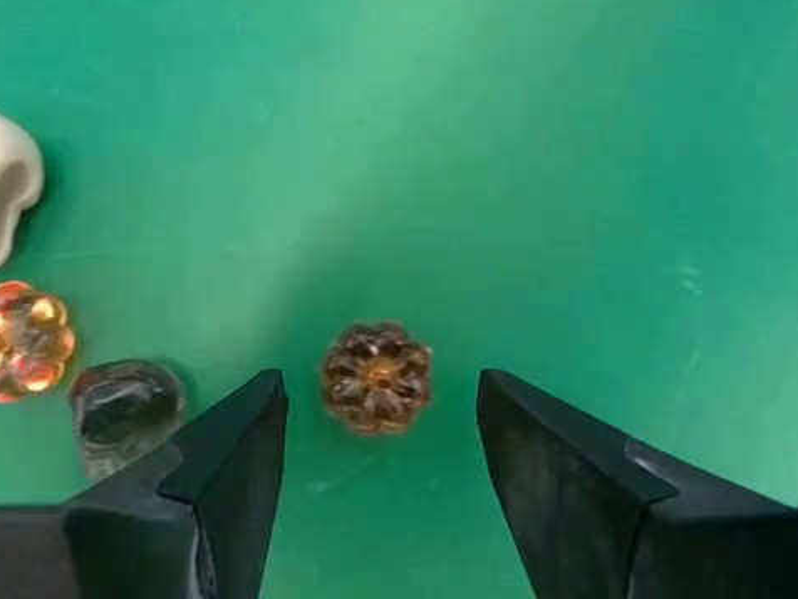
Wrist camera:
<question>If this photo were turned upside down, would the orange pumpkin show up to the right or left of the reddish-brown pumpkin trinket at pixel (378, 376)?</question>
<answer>right</answer>
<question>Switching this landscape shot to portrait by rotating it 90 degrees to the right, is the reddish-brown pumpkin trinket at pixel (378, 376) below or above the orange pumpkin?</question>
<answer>below</answer>
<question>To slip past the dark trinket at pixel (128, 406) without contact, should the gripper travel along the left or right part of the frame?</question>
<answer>right</answer>
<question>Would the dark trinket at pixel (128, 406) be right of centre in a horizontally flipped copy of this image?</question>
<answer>yes</answer>
